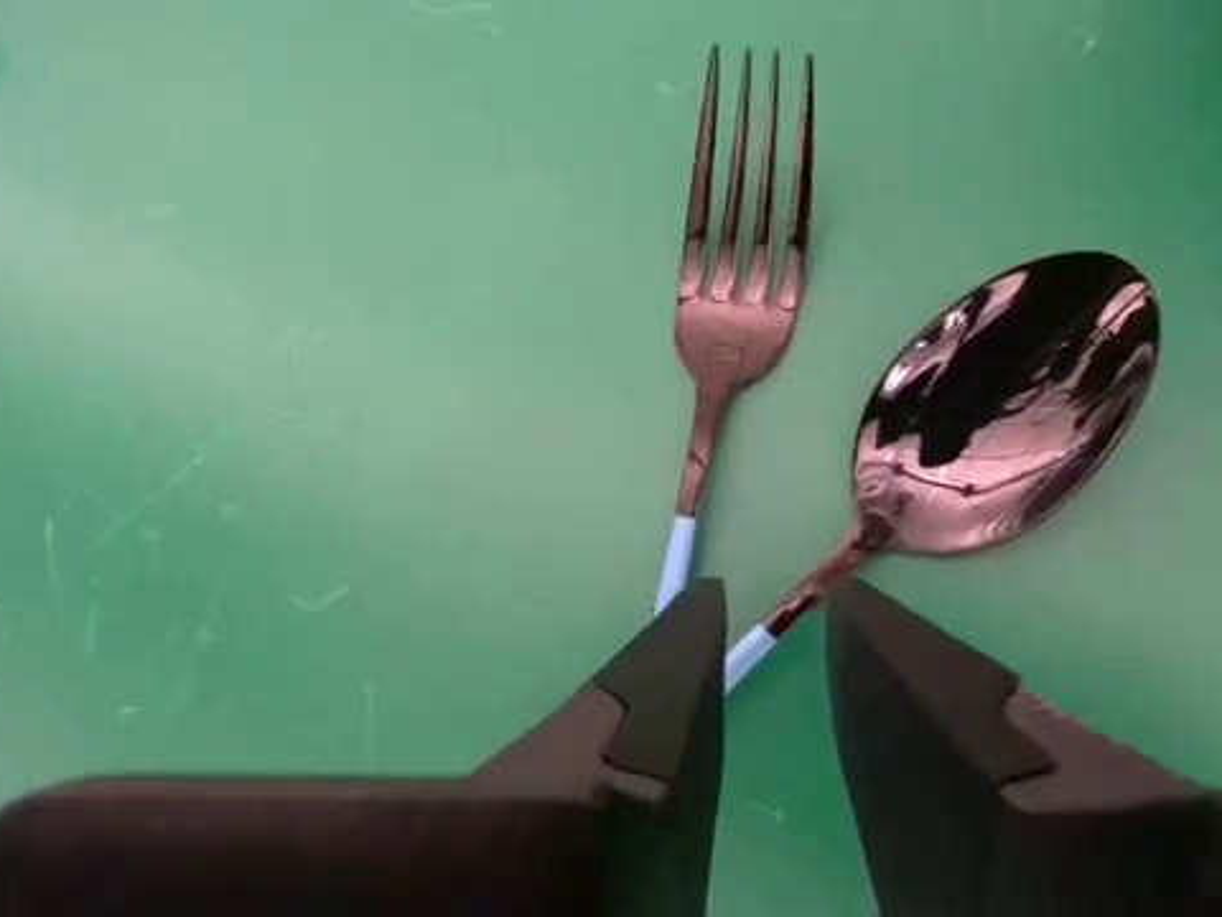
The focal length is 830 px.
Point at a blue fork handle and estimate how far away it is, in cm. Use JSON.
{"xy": [681, 543], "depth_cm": 14.3}
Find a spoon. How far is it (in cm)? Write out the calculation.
Position in the image: (1009, 396)
Edges: (863, 410), (996, 544)
Apparent span = sqrt((996 - 863)^2 + (544 - 410)^2) = 189 px
True span: about 2.9 cm
Depth = focal length * true span / apparent span = 830 * 2.9 / 189 = 12.7 cm
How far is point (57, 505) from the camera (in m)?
0.177
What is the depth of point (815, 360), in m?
0.148
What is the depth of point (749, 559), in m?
0.144
